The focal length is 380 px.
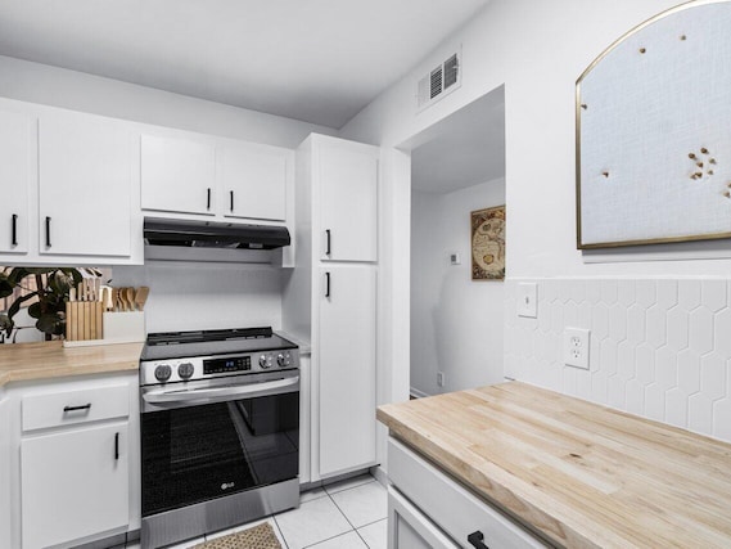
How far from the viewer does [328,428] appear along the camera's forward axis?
7.37 ft

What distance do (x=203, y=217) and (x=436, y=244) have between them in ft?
9.06

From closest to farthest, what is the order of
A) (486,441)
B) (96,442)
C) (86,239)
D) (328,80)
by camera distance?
(486,441)
(96,442)
(86,239)
(328,80)

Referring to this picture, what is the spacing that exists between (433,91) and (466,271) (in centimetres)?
231

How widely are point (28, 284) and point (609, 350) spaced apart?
9.49 ft

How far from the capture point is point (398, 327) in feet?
7.80

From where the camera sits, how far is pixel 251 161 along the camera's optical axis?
2.34 meters

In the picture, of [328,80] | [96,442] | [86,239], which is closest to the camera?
[96,442]

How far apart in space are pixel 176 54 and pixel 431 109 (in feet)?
4.60

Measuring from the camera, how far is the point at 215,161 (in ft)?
7.33

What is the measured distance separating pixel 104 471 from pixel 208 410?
0.48m

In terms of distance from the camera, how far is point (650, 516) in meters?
0.63

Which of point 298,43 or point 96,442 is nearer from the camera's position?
point 96,442

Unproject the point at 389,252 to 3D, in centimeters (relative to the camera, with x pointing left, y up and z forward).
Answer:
(-15, 14, 237)

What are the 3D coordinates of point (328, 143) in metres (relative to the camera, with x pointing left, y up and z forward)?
(0.22, 0.78, 2.26)

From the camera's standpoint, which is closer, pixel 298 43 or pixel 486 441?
pixel 486 441

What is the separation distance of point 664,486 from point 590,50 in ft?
4.06

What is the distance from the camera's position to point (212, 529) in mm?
1885

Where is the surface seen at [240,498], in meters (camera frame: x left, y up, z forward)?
(0.65, -1.16, 1.96)

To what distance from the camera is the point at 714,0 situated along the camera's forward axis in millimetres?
939

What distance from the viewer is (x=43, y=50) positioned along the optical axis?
1992mm

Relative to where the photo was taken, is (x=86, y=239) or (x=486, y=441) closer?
(x=486, y=441)

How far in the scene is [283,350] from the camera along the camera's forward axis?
2089mm
